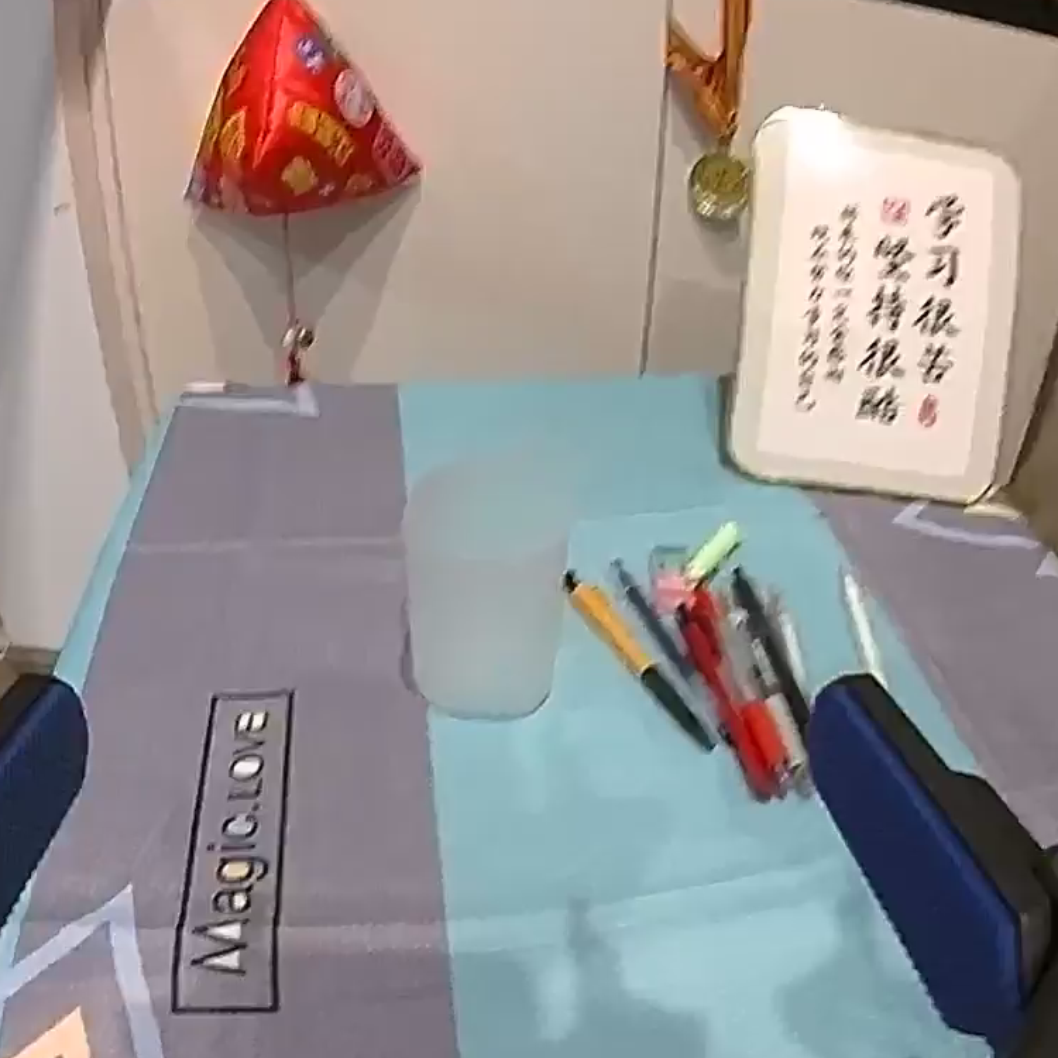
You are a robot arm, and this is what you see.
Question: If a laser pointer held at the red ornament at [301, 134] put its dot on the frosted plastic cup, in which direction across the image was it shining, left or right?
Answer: right

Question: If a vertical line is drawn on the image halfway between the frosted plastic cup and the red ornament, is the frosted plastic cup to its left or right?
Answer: right

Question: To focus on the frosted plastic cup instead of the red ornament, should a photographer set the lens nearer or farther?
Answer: nearer

